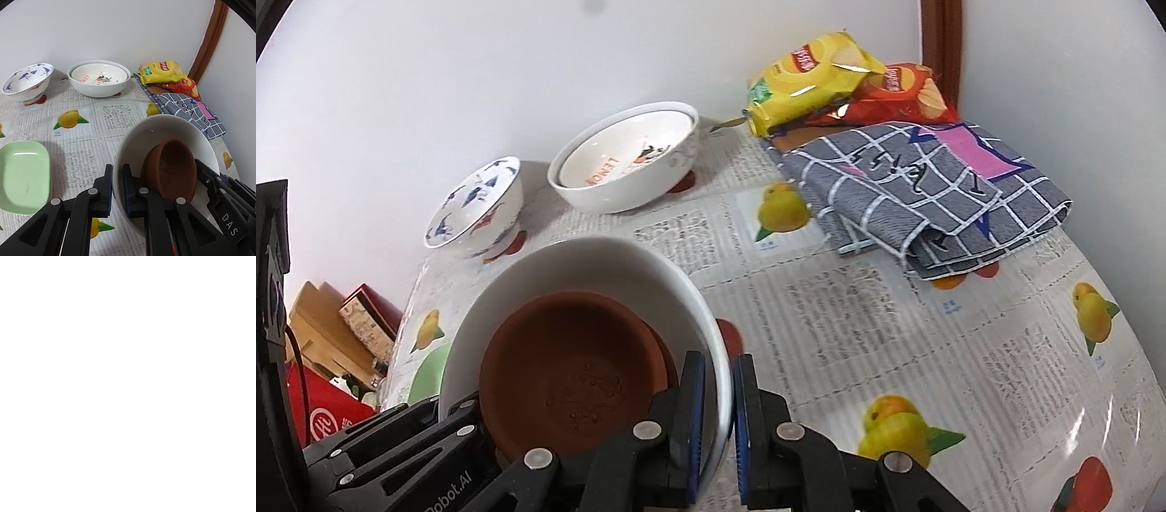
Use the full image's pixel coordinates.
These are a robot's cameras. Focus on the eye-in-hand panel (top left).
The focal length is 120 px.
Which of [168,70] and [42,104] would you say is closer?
[42,104]

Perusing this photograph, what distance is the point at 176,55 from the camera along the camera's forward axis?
19.50 inches

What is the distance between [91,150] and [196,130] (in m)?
0.204

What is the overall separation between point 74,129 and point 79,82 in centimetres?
12.1

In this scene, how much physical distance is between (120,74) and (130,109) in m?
0.143

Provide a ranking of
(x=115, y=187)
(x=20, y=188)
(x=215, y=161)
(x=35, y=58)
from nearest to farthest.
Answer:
(x=115, y=187) < (x=215, y=161) < (x=20, y=188) < (x=35, y=58)

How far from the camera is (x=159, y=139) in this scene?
0.451 feet

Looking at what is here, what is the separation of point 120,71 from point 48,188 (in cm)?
40.2

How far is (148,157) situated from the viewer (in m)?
0.105

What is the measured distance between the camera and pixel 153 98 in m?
0.409

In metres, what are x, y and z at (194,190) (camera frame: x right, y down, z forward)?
(0.074, 0.065, 0.105)

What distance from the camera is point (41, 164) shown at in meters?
0.183

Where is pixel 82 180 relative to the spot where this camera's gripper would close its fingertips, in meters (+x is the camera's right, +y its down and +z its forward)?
(-0.073, 0.054, 0.076)

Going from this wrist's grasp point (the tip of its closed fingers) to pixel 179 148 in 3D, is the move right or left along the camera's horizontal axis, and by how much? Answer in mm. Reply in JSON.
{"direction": "right", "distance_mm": 69}

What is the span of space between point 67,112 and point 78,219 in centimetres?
29.4

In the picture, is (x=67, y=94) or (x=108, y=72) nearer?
(x=67, y=94)

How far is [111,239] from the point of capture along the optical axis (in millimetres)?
144

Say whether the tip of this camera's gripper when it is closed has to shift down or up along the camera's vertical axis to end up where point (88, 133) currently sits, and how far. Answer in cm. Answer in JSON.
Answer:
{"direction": "up", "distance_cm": 3.1}

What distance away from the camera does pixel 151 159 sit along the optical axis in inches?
3.88

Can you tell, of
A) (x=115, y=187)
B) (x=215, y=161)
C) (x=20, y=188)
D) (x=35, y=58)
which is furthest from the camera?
(x=35, y=58)

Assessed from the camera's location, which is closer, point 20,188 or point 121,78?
point 20,188

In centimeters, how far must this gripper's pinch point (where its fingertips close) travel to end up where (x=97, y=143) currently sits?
14.5

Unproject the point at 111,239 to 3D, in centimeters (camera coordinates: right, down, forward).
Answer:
(-2.5, 19.4, 14.3)

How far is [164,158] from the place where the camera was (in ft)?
0.431

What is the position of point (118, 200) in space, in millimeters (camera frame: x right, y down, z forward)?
(-6, 51, 75)

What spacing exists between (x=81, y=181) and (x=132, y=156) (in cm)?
14.3

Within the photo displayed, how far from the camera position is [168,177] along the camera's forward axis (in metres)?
0.126
